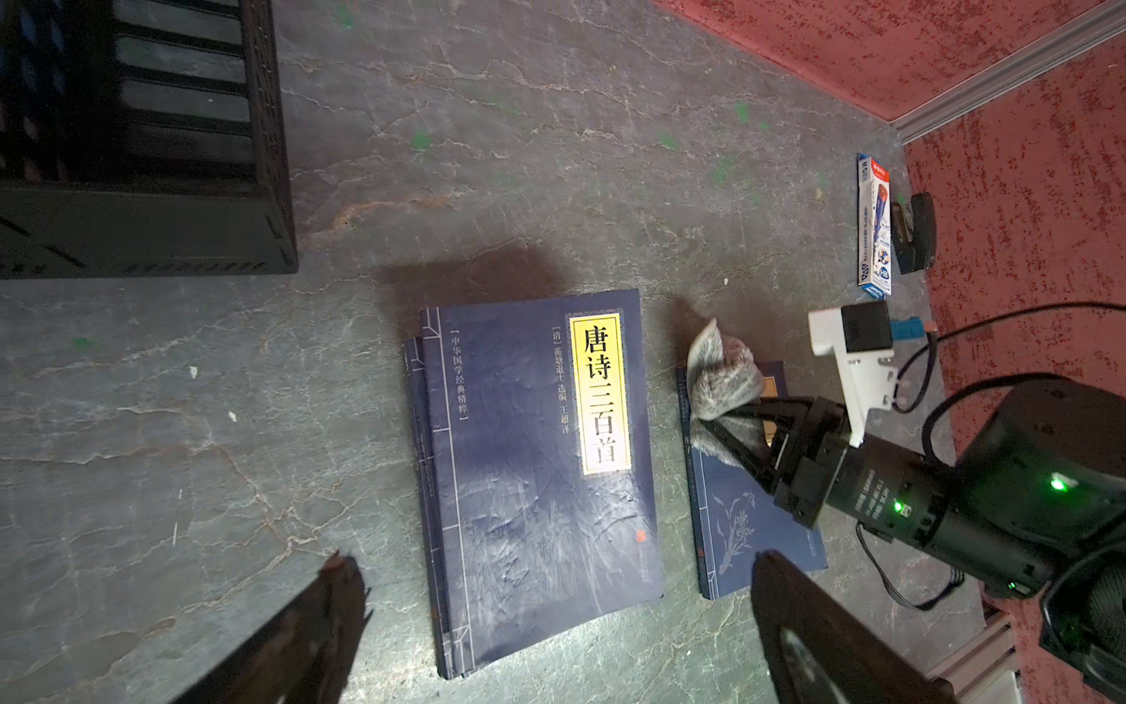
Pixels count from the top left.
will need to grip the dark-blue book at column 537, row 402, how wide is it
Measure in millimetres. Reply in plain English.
The dark-blue book at column 537, row 402 measures 129 millimetres across.
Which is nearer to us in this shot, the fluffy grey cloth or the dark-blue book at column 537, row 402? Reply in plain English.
Measured from the camera, the closer of the fluffy grey cloth and the dark-blue book at column 537, row 402 is the dark-blue book.
